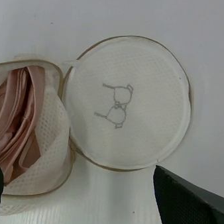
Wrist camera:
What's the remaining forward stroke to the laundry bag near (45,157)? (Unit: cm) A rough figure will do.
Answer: 8 centimetres
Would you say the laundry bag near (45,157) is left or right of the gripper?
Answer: left
